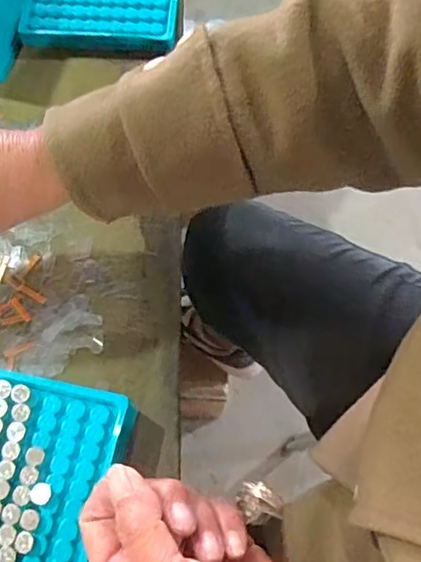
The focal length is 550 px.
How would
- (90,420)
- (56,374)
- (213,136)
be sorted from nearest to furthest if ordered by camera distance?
(213,136) → (90,420) → (56,374)

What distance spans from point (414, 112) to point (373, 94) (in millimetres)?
22

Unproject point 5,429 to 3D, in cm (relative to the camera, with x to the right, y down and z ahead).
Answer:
(-12.6, 9.1, 32.5)

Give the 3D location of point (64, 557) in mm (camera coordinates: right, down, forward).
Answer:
(-84, 159, 301)

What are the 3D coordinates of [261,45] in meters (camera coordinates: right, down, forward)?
(0.025, -0.120, 0.297)

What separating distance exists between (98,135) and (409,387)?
0.206 m

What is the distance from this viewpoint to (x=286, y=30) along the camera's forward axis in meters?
0.291

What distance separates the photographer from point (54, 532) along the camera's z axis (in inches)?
12.07

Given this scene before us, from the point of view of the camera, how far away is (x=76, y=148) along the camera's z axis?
0.983 feet

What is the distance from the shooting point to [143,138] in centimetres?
29.7

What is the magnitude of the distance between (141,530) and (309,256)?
30.5 cm

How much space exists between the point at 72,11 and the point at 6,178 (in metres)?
0.262

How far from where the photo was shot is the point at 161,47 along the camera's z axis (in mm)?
485

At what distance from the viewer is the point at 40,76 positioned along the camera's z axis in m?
0.476

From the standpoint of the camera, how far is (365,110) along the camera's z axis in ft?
0.965

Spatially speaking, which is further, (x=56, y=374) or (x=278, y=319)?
(x=278, y=319)

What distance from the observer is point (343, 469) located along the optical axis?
39.7cm

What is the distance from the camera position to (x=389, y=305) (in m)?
0.474

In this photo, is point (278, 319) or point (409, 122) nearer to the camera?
point (409, 122)

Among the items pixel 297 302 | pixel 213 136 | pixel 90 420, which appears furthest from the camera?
pixel 297 302

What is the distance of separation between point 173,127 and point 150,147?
16 mm

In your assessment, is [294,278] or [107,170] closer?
[107,170]

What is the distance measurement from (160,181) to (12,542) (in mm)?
222
